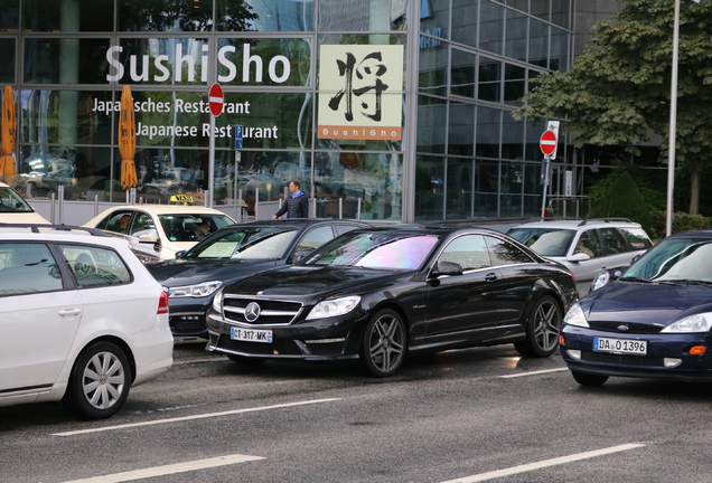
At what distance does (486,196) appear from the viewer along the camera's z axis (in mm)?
35438

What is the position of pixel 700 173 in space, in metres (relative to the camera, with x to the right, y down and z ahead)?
(10.42, -2.05, 34.44)

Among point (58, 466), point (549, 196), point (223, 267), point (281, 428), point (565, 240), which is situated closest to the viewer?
point (58, 466)

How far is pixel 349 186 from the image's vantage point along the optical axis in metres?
30.4

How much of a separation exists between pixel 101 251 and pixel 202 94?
2358 centimetres

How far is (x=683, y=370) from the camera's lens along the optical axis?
958 cm

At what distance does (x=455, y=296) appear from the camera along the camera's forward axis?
38.7 feet

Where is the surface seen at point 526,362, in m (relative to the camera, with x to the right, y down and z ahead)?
(1.91, 1.36, 12.70)

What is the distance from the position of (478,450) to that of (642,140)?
2597 cm

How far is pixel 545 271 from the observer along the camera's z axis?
13203 millimetres

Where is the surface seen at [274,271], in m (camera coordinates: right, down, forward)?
(-0.84, 0.31, 11.83)

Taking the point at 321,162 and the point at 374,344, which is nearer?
the point at 374,344

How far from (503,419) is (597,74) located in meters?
24.9

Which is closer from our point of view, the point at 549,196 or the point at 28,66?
the point at 28,66

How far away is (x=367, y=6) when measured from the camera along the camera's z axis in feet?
100

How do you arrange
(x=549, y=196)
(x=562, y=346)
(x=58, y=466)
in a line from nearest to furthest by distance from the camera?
(x=58, y=466) → (x=562, y=346) → (x=549, y=196)

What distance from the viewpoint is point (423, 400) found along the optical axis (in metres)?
9.73

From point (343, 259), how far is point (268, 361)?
1.40 meters

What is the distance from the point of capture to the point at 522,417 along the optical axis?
893 cm

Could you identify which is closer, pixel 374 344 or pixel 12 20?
pixel 374 344

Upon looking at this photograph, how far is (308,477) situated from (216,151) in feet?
83.2

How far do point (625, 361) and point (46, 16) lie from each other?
27.2m

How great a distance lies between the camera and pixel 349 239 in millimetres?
12523
